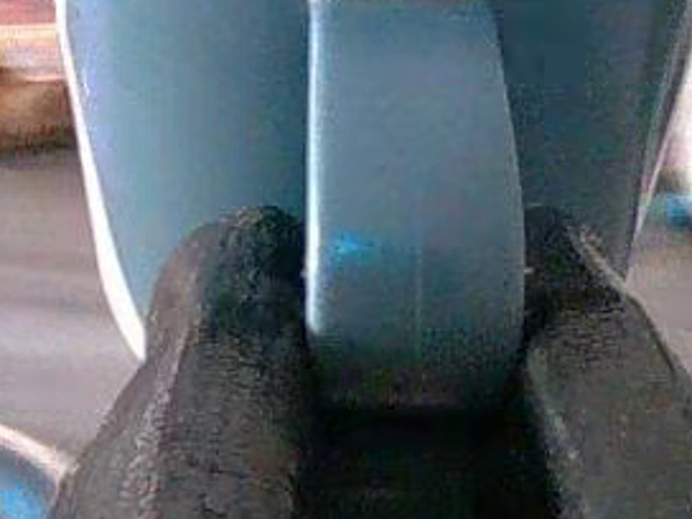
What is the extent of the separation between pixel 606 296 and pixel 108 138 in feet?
0.196

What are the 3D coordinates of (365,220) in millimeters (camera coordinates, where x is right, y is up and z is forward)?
(1, 3, 70)

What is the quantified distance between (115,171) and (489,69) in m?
0.052

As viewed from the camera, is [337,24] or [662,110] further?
[662,110]

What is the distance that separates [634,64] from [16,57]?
417 mm

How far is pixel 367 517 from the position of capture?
0.267 ft

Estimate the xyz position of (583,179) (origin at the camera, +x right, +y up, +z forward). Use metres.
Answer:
(0.025, 0.009, 0.111)

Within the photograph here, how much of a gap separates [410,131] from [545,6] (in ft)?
0.077

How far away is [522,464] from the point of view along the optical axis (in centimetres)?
6.9

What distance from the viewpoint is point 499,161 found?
74 mm

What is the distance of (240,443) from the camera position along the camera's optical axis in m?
0.063

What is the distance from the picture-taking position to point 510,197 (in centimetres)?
7.2

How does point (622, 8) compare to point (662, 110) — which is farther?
point (662, 110)

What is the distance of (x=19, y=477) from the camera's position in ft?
0.787

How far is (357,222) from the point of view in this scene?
0.070 meters

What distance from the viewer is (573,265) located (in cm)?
8.4

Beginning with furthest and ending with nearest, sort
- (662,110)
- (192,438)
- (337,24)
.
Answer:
(662,110) → (337,24) → (192,438)

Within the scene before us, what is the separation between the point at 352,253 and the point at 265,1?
0.029m

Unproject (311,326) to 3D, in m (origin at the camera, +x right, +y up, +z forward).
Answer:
(-0.003, -0.005, 0.071)

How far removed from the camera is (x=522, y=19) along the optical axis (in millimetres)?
89

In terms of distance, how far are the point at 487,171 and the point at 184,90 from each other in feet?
0.122

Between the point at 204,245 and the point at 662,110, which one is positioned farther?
the point at 662,110

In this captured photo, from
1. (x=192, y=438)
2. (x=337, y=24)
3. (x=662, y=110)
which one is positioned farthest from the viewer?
(x=662, y=110)
